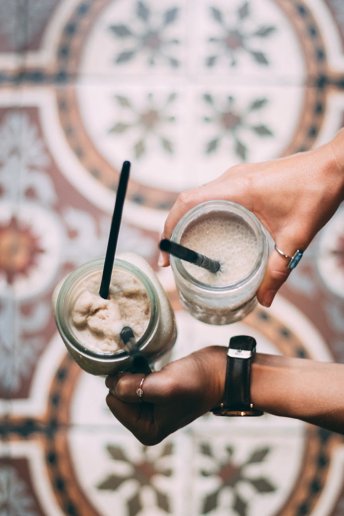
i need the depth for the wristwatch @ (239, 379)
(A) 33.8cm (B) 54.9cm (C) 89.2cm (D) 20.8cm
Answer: (B)
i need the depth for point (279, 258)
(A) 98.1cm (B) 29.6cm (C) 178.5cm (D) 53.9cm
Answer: (D)
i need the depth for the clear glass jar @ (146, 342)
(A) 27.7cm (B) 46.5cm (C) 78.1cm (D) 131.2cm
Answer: (B)
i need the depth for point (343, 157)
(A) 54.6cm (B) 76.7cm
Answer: (A)
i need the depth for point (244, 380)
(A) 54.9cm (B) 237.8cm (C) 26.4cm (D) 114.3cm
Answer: (A)
